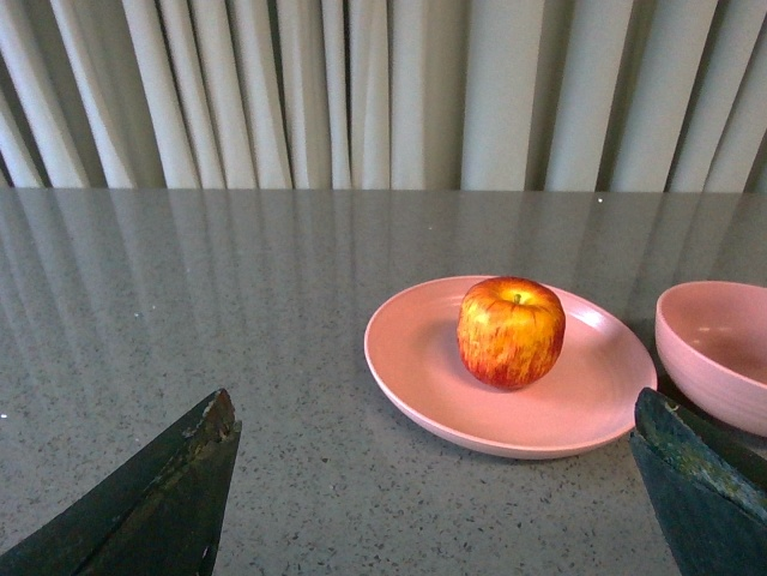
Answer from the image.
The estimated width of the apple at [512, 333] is 6.6 cm.
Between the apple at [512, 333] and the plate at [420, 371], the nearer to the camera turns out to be the apple.
